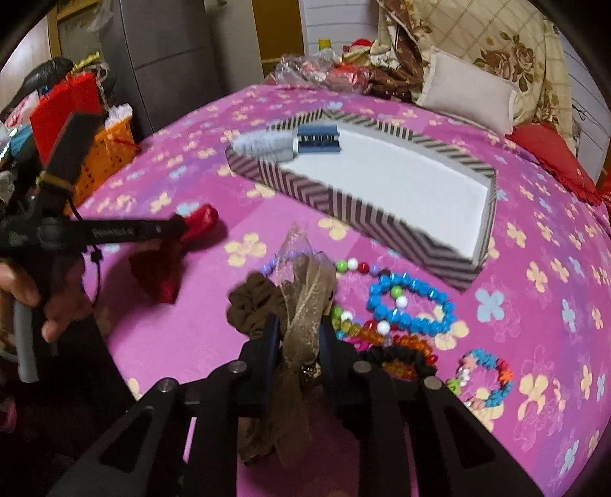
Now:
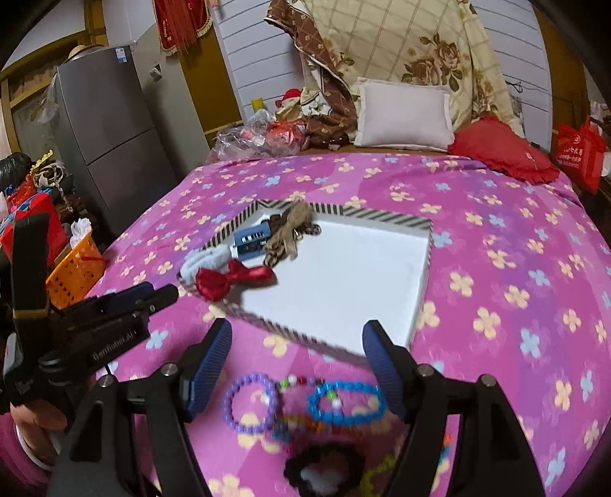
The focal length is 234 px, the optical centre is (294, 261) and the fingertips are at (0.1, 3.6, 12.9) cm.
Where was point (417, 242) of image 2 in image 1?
[477, 186]
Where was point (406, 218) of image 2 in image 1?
[473, 160]
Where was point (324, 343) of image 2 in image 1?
[396, 219]
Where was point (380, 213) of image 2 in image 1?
[448, 148]
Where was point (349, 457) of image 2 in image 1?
[419, 368]
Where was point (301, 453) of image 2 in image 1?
[360, 353]
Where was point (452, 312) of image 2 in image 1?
[509, 254]
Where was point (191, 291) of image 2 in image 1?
[237, 168]
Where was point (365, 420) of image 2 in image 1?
[431, 329]
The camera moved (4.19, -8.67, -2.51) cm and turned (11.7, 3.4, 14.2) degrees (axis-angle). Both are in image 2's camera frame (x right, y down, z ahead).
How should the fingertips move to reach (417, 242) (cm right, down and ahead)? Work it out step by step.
Same point in image 1: (477, 186)
Lens distortion: too large to triangulate
Depth by eye: about 31.2 cm
Right of the camera: about 18.2 cm
Down from the camera: about -2.9 cm
From the fingertips = (right, down, depth) - fingertips = (18.2, -2.9, 31.2) - (0.1, 3.6, 12.9) = (18.1, -6.5, 18.3) cm
If I closed now, would that point be between the fingertips? no
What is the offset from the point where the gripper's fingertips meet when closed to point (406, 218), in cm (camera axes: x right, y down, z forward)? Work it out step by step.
Same point in image 1: (473, 160)
Lens distortion: too large to triangulate
Depth by eye: about 31.3 cm
Right of the camera: about 16.4 cm
Down from the camera: about -6.4 cm
From the fingertips = (right, down, depth) - fingertips = (16.4, -6.4, 31.3) - (0.1, 3.6, 12.9) = (16.3, -10.0, 18.4) cm
If I closed now, would that point be between the fingertips? no
